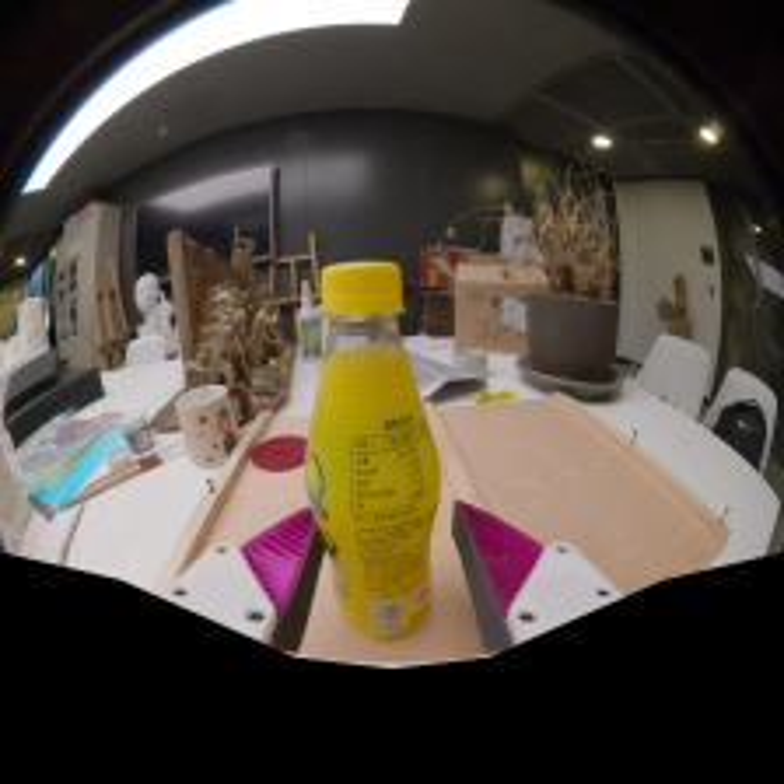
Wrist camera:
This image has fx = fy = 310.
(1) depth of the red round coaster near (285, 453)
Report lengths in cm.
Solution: 39.9 cm
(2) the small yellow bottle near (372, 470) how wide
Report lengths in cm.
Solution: 5.2 cm
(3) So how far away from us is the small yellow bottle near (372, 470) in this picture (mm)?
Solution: 113 mm
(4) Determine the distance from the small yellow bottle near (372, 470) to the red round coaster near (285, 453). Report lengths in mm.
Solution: 323 mm
